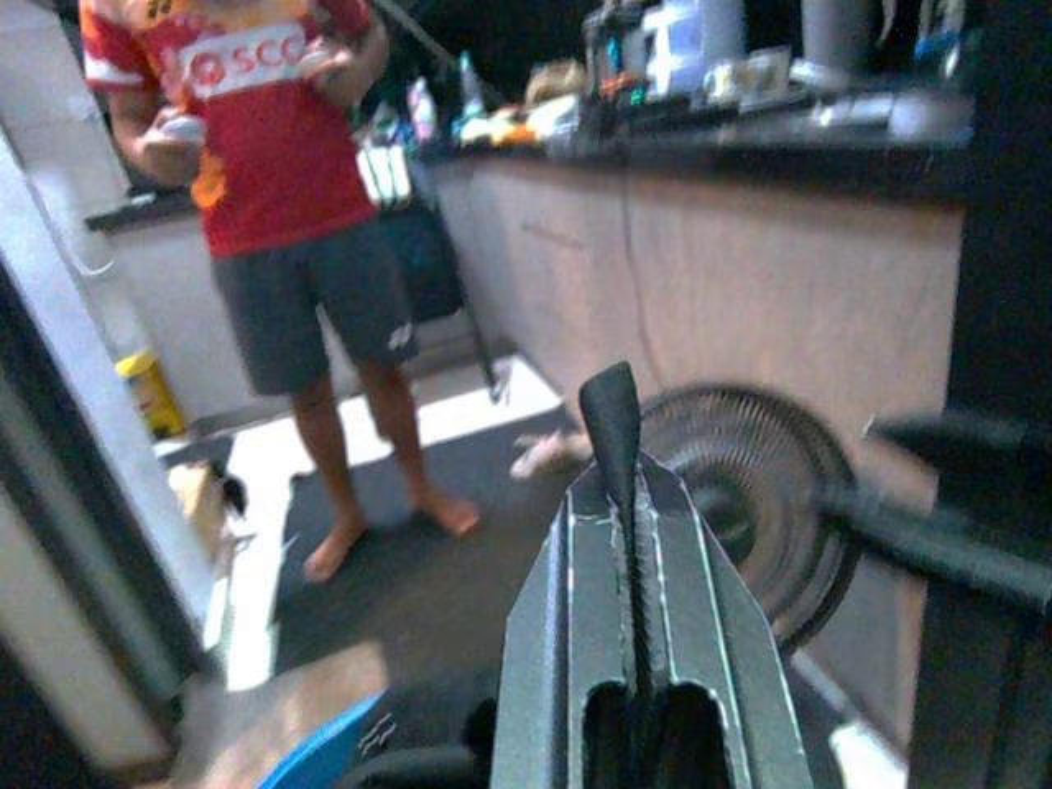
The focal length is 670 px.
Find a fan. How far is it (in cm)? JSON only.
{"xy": [753, 459], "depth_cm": 73.6}
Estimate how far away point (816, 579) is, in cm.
75.0
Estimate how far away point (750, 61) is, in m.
1.436
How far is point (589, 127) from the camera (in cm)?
123.6
